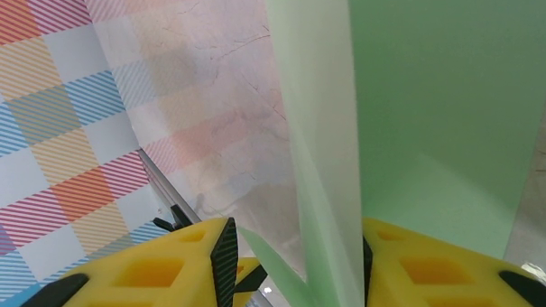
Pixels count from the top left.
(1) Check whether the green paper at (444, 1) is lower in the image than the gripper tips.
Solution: no
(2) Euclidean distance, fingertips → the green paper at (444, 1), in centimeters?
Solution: 6.9
